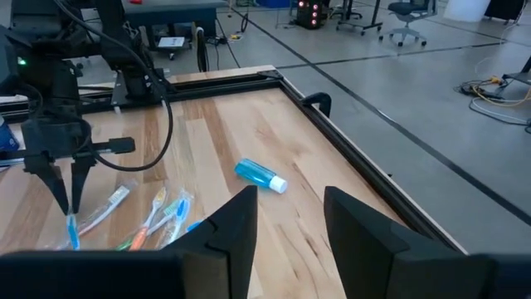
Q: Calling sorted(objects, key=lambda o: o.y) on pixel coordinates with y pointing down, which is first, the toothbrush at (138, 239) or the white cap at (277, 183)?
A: The white cap
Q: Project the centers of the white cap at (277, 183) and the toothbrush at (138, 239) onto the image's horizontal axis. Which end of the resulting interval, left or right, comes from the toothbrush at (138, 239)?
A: Left
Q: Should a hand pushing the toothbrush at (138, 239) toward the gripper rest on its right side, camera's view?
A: No
